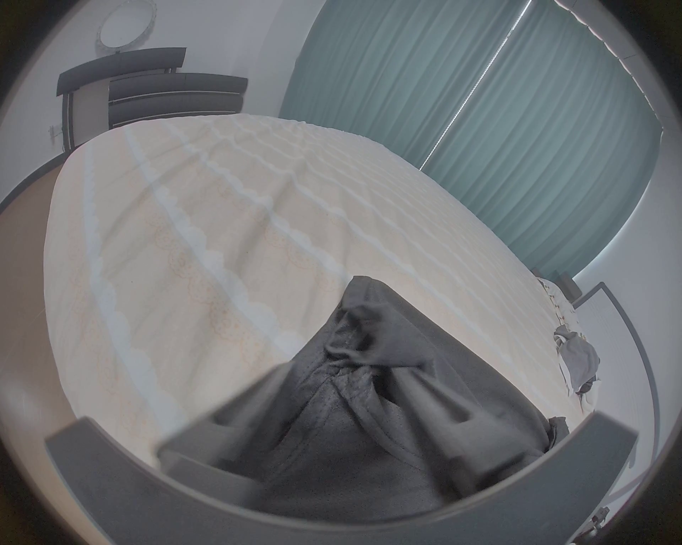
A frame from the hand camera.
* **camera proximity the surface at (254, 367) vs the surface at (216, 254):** The surface at (254, 367)
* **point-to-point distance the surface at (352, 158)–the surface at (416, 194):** 20.7cm
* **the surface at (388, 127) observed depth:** 126.0cm
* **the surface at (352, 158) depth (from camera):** 45.4cm
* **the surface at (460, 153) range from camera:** 109.5cm
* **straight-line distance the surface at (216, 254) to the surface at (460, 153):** 166.0cm
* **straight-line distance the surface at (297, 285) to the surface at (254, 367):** 6.5cm
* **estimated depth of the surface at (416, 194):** 48.2cm
